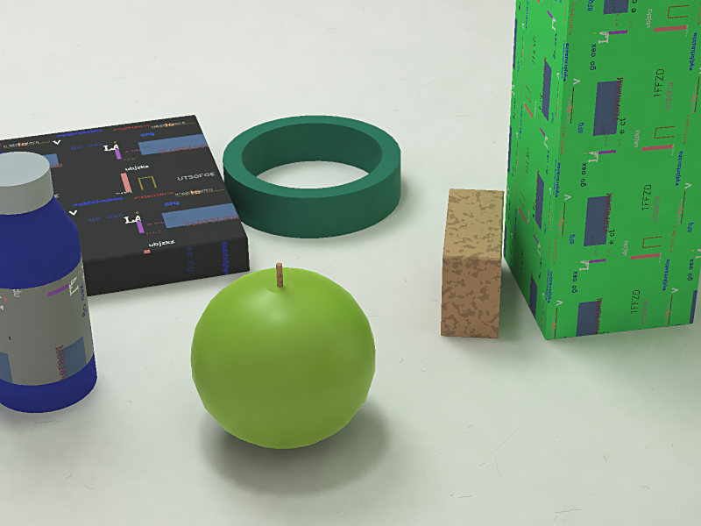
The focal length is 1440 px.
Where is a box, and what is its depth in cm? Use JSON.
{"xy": [472, 264], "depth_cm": 64.6}
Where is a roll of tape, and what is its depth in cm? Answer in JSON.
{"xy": [313, 204], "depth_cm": 73.6}
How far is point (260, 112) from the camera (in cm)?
87.3
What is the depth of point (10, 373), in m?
0.61
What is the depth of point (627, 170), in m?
0.62
